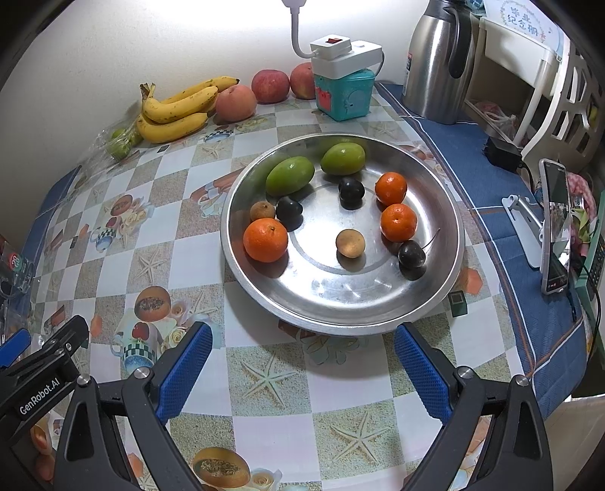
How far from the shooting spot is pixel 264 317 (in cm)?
19.2

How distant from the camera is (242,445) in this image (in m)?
0.141

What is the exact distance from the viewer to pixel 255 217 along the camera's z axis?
0.218 m

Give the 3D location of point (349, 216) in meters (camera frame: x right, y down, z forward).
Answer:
(0.050, -0.044, 0.232)

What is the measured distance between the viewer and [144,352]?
7.08 inches

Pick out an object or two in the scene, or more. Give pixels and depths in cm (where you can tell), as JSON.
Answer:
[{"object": "round metal tray", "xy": [378, 314], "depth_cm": 17.7}, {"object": "stand", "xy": [525, 236]}, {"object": "steel thermos", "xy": [439, 60]}, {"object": "power strip", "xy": [344, 62], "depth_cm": 21.8}]

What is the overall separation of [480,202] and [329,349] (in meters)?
0.266

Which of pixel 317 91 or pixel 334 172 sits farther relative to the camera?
pixel 317 91

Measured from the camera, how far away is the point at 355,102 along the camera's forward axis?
0.291m

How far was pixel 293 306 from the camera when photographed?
0.587ft

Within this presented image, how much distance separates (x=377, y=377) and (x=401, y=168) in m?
0.222

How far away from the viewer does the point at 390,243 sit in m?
0.215

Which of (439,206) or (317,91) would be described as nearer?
(439,206)

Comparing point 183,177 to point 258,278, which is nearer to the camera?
point 258,278

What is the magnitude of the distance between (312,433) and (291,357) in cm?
6.8

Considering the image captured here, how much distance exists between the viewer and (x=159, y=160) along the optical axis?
31.2 cm

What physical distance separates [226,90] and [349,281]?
36.8 cm

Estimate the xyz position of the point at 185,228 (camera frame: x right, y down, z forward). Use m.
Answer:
(-0.134, -0.037, 0.244)
